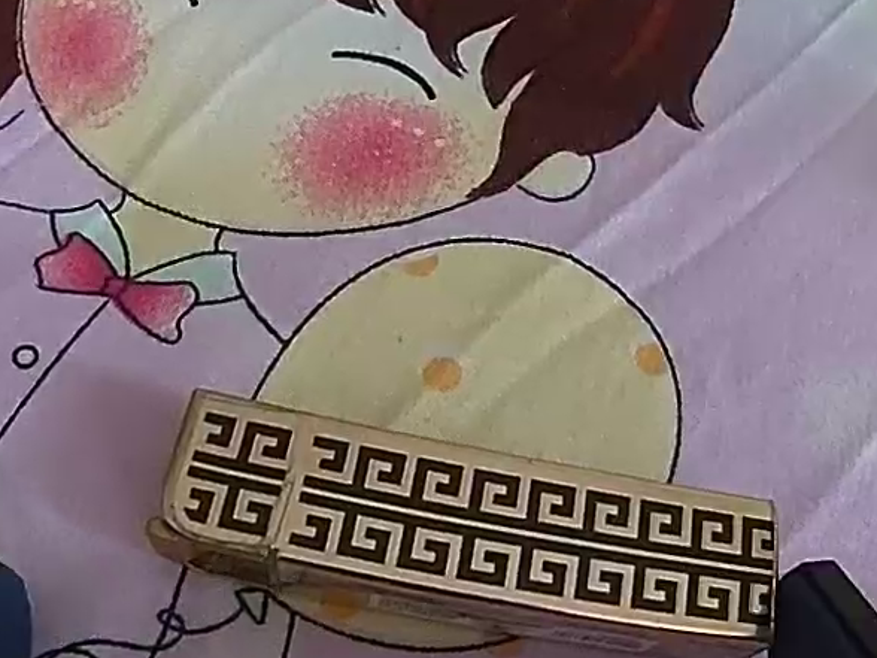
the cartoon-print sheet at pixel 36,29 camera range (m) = 0.152
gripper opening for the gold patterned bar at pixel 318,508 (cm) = 2.1
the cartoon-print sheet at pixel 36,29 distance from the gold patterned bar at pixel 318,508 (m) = 0.103
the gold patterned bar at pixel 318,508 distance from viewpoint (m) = 0.109
